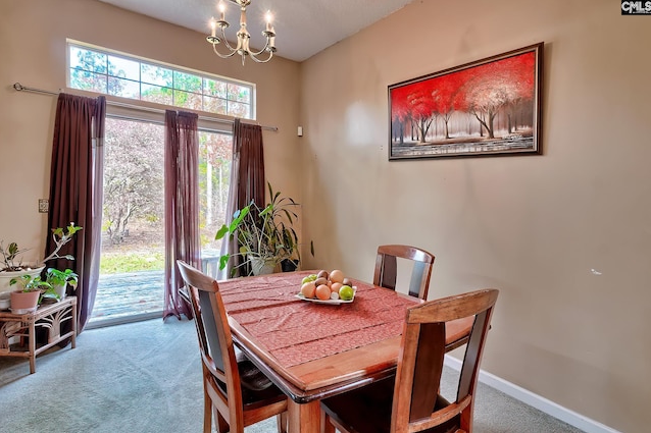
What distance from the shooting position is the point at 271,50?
79.7 inches

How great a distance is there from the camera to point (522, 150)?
219cm

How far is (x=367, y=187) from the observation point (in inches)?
134

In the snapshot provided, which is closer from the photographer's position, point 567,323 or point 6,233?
point 567,323

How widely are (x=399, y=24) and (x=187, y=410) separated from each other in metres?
3.40

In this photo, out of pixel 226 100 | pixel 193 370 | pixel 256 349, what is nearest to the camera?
pixel 256 349

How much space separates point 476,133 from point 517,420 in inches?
73.2

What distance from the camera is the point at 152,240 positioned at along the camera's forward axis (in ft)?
11.6

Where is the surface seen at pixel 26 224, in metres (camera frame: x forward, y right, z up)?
(2.84, -2.51, -0.07)

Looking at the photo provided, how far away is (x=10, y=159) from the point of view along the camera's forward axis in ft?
9.05

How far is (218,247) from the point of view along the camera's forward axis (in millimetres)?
3967

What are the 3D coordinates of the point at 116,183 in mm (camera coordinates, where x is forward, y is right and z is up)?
(3354, -2070, 324)

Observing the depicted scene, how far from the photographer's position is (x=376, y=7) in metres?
3.02

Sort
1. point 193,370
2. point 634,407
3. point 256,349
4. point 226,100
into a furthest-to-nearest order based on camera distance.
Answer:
point 226,100 → point 193,370 → point 634,407 → point 256,349

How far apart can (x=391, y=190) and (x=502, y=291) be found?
1267 millimetres

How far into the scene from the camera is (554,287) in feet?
6.88

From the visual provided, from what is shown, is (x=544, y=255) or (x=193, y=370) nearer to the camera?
(x=544, y=255)

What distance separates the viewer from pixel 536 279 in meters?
2.18

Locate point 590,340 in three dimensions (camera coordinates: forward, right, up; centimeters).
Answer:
(195, 153, -72)

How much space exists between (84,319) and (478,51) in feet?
13.0

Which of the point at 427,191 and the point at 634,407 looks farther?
the point at 427,191

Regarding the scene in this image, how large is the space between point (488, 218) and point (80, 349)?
340 centimetres

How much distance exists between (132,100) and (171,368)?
2494mm
